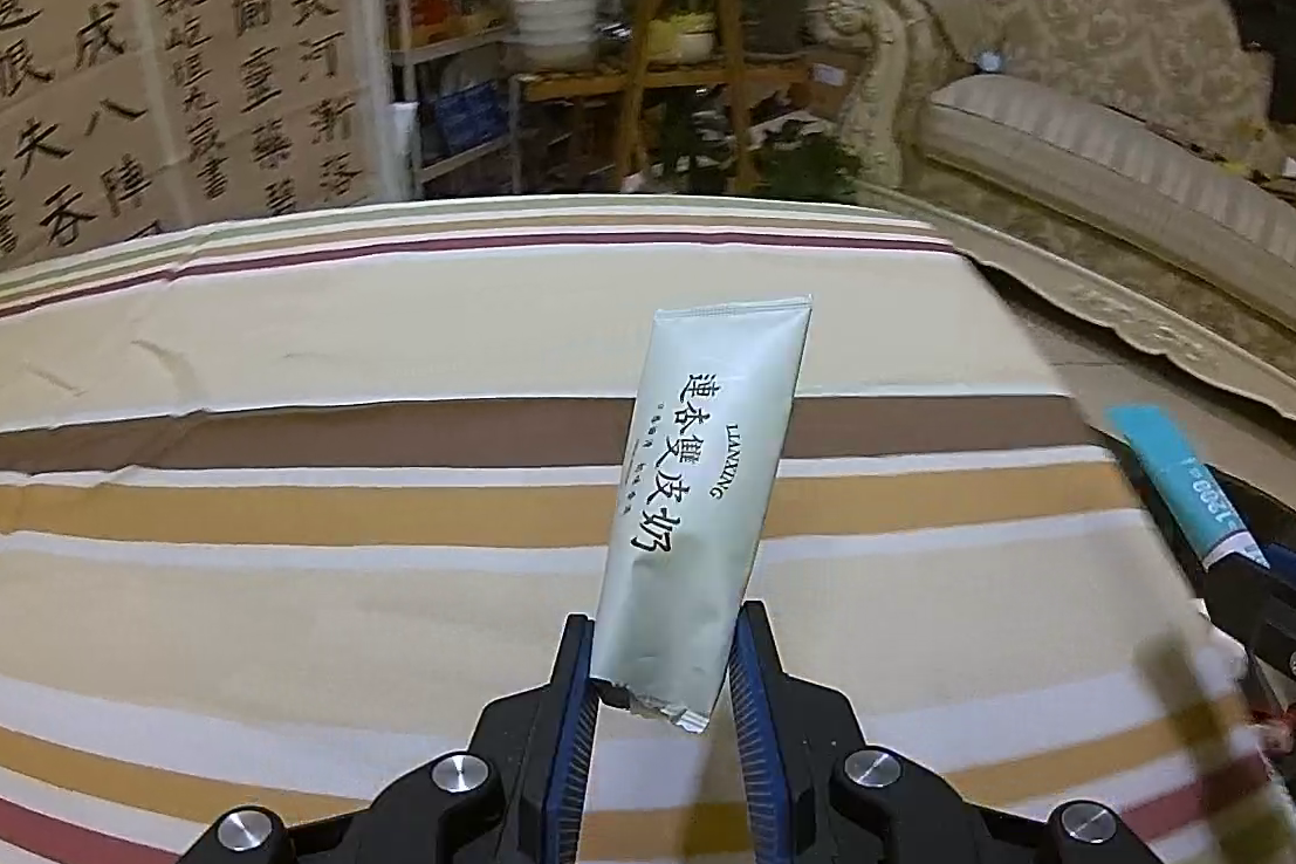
Let's figure out how wide the white tube-shaped wrapper is.
(a) 35 mm
(b) 24 mm

b

Tell me the distance from the viewpoint to the white tube-shaped wrapper.
(a) 276 mm
(b) 128 mm
(c) 60 mm
(d) 28 mm

b

